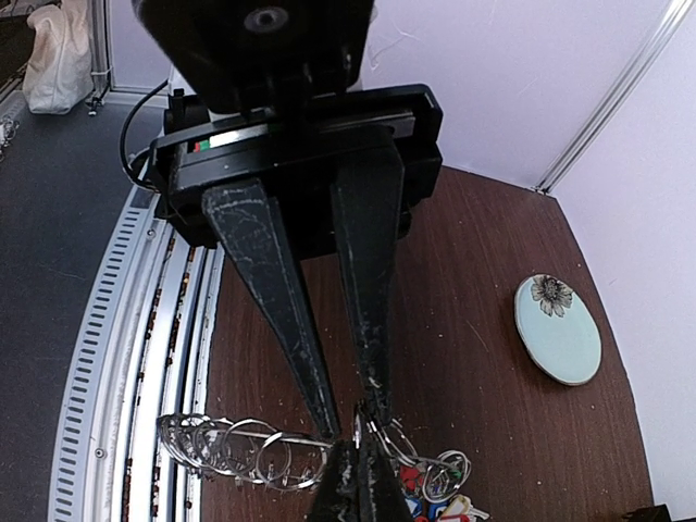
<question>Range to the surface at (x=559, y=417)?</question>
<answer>45.0 cm</answer>
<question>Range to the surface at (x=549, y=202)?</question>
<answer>76.7 cm</answer>
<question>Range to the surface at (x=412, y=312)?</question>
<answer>48.3 cm</answer>
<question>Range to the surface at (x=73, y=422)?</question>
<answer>27.5 cm</answer>
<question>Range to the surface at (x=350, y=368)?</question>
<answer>41.3 cm</answer>
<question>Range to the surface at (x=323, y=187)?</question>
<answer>11.4 cm</answer>
